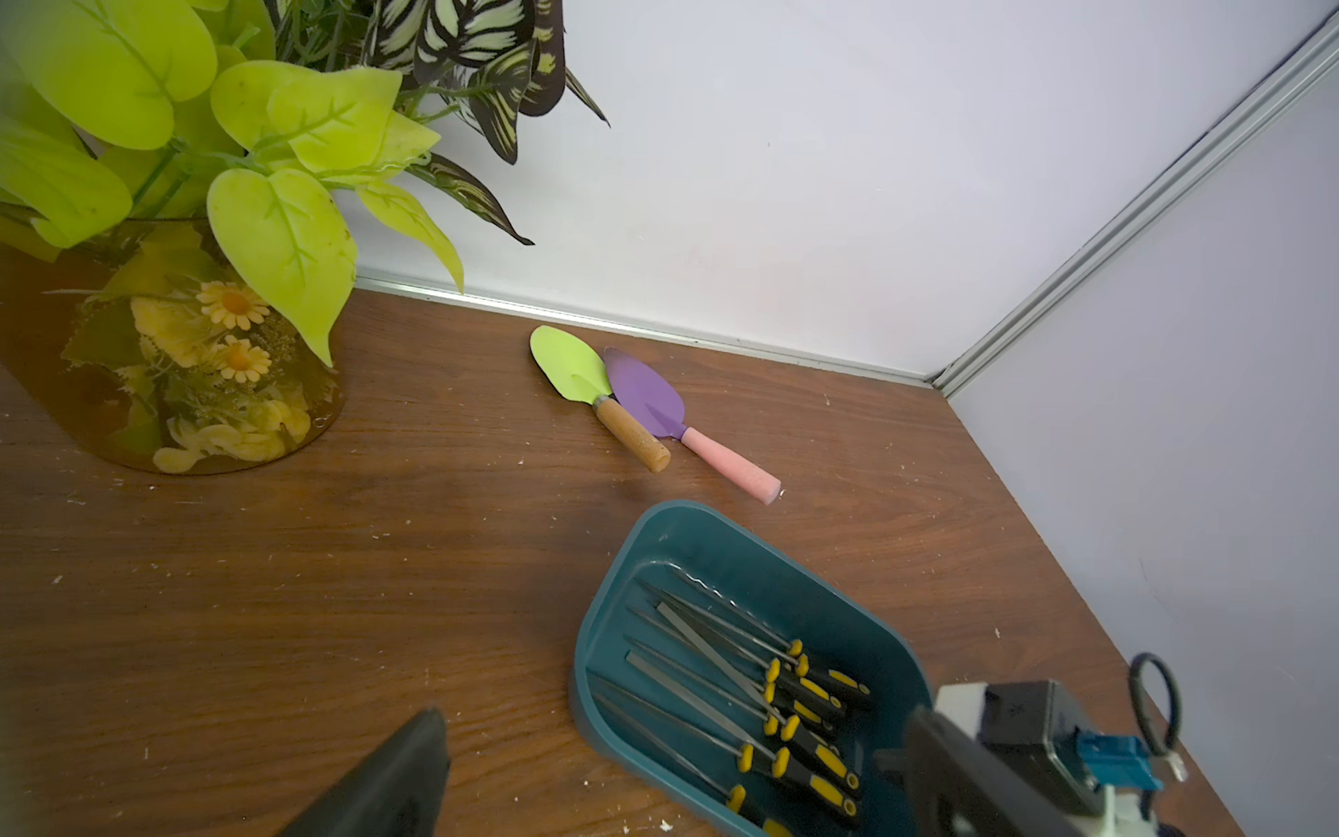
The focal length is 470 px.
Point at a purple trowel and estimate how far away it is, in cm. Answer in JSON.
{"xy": [644, 390], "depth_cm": 47.6}
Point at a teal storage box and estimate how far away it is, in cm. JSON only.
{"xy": [685, 536], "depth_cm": 35.9}
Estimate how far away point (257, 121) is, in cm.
16.0
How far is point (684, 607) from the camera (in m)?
0.360
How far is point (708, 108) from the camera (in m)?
0.399
